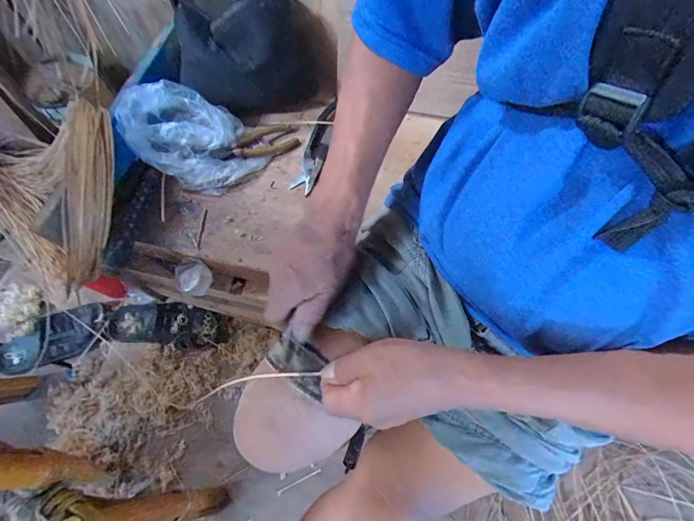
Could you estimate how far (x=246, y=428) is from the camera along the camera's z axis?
31.3 centimetres

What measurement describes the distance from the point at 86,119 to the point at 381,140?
46.3cm

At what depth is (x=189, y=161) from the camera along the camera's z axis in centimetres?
55.8

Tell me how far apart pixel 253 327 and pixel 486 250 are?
624 mm

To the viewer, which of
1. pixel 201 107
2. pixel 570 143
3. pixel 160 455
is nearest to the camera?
pixel 570 143

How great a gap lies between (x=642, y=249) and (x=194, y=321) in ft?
2.463

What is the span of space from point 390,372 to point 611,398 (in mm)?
147

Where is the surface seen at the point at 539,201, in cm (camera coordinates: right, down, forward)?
(13.3, -4.1, 23.5)

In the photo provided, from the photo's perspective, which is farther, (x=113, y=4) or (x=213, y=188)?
(x=113, y=4)

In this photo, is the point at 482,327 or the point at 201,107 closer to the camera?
the point at 482,327

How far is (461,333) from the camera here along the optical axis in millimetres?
325

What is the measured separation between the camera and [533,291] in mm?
252

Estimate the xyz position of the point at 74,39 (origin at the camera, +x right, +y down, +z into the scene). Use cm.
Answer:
(-64.8, -52.5, 80.9)

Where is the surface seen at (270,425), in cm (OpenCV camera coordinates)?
(-6.8, 14.7, 30.4)

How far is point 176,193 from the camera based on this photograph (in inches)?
22.03

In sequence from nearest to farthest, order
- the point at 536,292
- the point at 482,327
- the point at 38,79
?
the point at 536,292 < the point at 482,327 < the point at 38,79

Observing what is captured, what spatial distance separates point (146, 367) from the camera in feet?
2.382

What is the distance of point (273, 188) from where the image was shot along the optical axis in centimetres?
57.3

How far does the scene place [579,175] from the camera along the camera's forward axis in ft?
0.713

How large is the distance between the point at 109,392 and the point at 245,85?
0.668 meters

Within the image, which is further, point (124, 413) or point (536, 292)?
point (124, 413)

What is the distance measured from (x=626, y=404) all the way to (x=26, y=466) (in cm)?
52.1

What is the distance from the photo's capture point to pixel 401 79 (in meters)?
0.307
